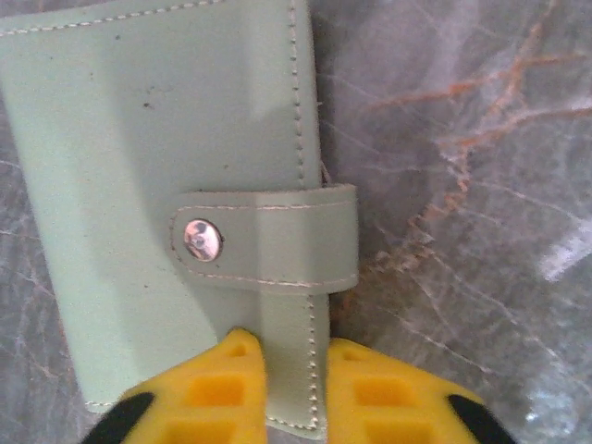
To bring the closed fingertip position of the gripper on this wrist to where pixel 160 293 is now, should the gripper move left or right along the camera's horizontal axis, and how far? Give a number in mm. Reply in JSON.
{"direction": "left", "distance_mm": 36}

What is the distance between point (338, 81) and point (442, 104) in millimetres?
22

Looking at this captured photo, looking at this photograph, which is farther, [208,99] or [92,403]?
[92,403]

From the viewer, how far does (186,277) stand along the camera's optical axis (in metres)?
0.09

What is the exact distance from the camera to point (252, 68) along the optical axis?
0.07 meters

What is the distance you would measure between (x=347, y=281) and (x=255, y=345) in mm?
26

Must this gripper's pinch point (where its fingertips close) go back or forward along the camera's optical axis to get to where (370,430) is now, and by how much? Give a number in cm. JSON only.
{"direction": "back", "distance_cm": 3.7}

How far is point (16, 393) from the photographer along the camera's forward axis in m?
0.14

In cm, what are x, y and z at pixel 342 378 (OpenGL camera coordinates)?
(0.8, -3.1, -6.9)

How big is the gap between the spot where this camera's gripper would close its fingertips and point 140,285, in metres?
0.05

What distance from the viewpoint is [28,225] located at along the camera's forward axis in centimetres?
11.5

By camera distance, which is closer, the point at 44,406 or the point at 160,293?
the point at 160,293

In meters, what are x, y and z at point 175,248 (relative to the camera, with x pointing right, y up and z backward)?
(-0.029, -0.007, -0.083)

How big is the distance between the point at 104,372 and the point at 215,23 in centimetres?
10.0

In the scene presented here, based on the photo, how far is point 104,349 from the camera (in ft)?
0.34

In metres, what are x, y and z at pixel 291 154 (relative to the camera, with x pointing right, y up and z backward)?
(-0.002, 0.013, -0.073)

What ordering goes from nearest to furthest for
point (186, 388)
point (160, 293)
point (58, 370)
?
point (186, 388), point (160, 293), point (58, 370)

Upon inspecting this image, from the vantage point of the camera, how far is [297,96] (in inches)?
2.79

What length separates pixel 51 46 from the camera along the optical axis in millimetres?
82

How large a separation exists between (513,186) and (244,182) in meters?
0.06

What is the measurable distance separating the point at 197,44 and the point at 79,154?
41mm

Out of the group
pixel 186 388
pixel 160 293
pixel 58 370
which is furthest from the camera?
pixel 58 370

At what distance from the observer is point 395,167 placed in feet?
0.26

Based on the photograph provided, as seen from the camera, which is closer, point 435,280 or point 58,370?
point 435,280

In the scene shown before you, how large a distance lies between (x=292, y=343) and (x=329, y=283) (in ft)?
0.06

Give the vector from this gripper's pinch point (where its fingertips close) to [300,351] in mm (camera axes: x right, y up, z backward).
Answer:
(0, 5, 10)

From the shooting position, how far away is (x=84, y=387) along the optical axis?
109mm
